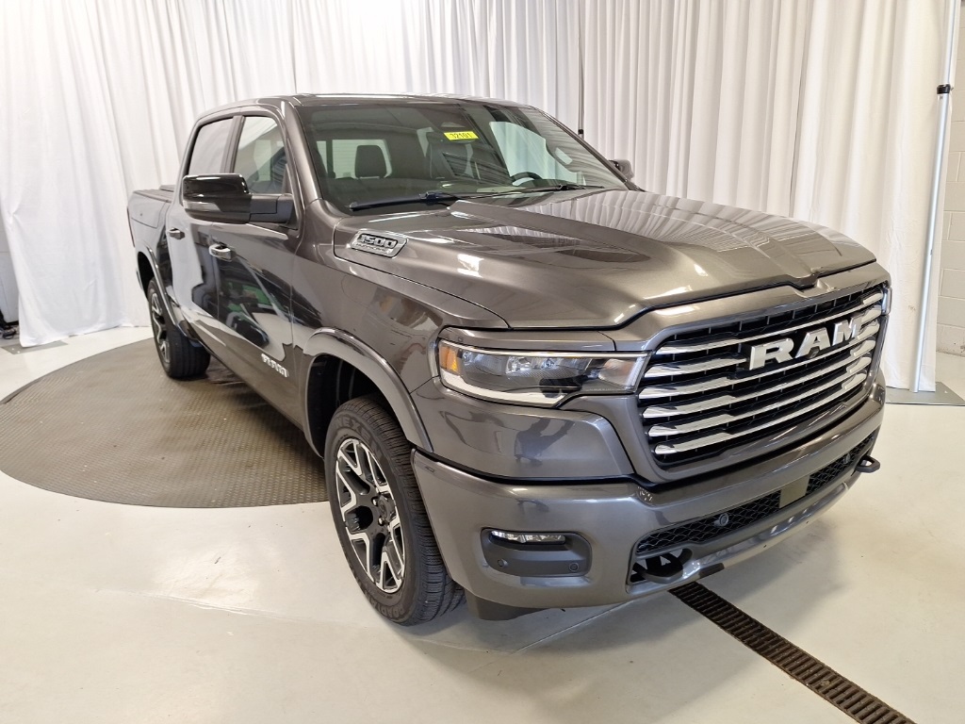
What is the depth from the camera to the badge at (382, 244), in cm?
215.1
